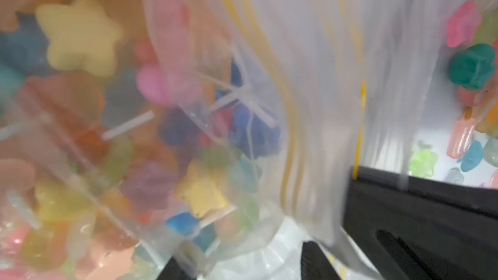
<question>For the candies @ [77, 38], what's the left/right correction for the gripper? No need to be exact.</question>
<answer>53 millimetres to the left, approximately.</answer>
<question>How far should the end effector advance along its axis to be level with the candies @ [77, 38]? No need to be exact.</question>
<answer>Something like 17 millimetres.</answer>
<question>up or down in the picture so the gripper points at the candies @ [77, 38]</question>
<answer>It's up.</answer>
